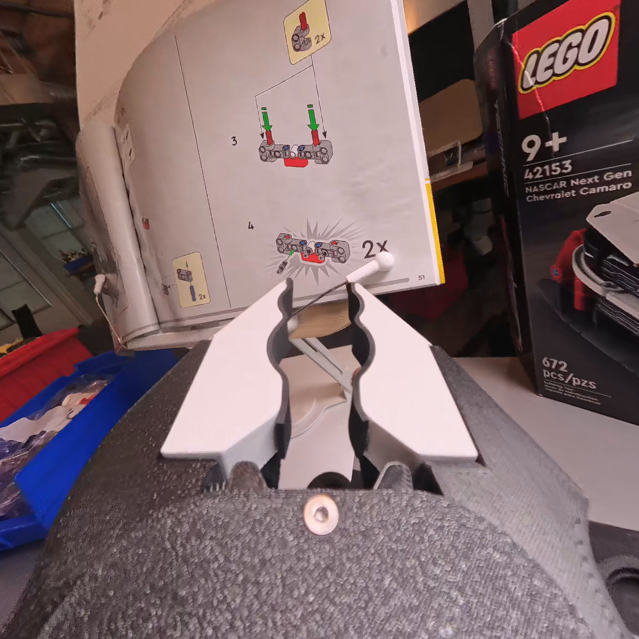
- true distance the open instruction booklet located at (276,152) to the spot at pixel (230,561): 186 mm
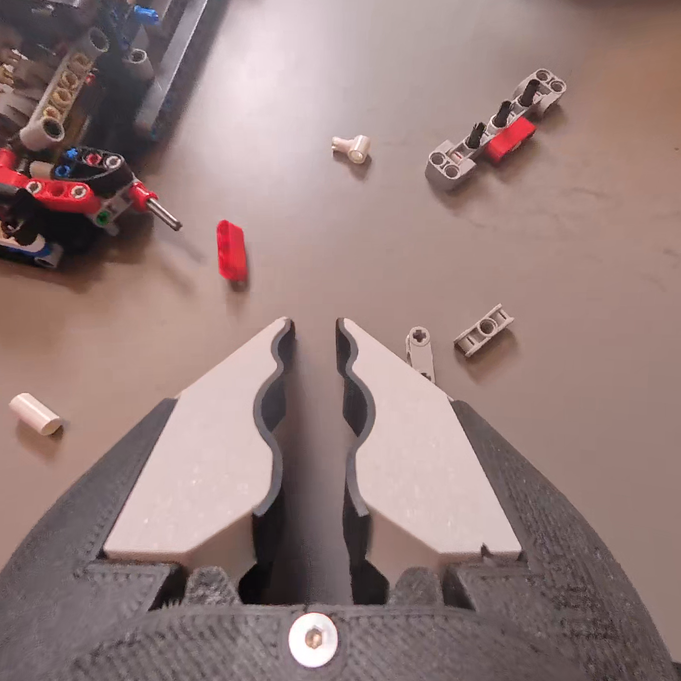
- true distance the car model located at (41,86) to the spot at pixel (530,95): 190 mm
